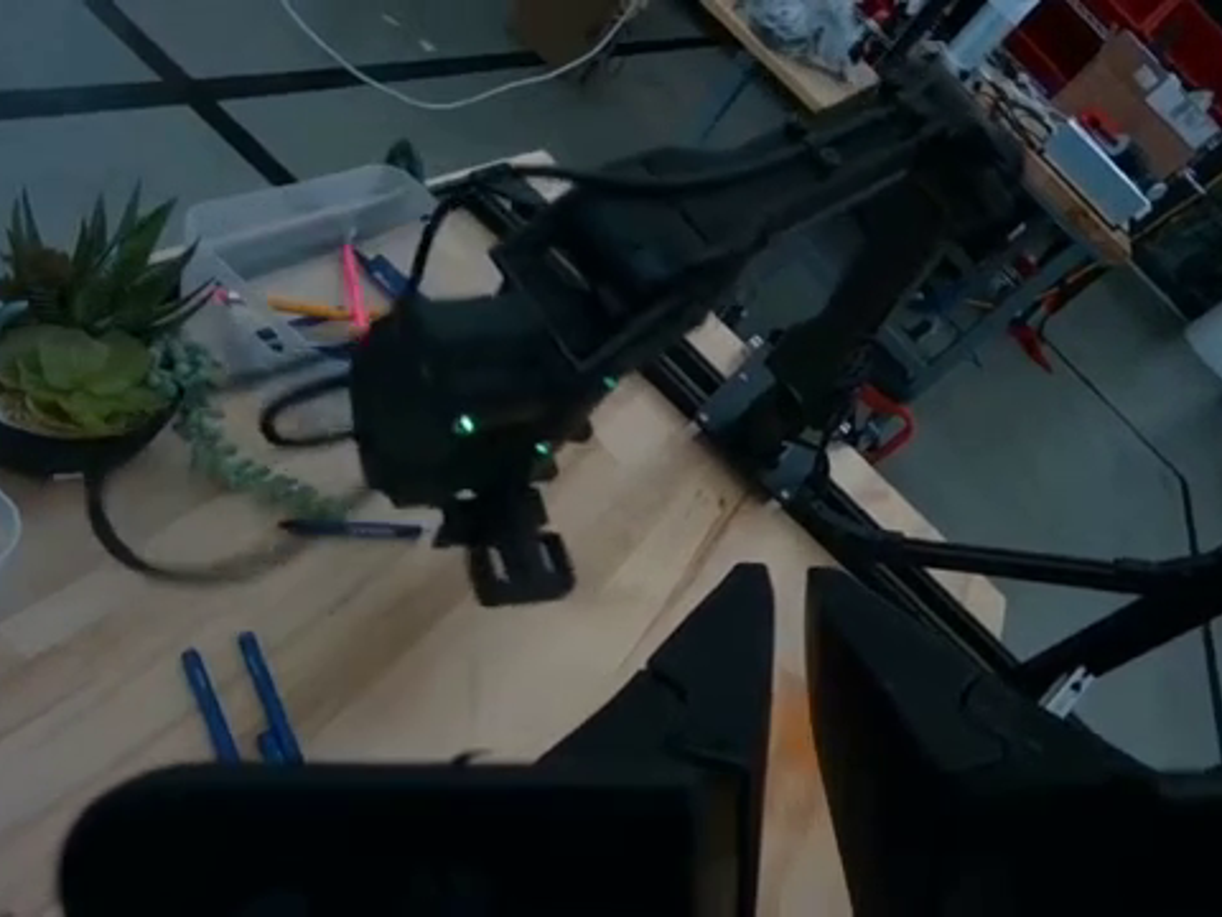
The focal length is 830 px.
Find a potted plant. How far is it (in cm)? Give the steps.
Location: (57, 393)
Edges: (33, 472), (106, 221)
Span in the image = √((106 − 33)² + (472 − 221)²) = 261 px
Real span ≈ 13.4 cm
Depth = focal length × real span ÷ span in the image = 830 × 13.4 ÷ 261 = 42.6 cm
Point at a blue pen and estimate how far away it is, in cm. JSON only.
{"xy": [266, 689], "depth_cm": 43.9}
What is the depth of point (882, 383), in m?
2.470
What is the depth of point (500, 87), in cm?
280.2
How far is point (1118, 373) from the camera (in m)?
5.132
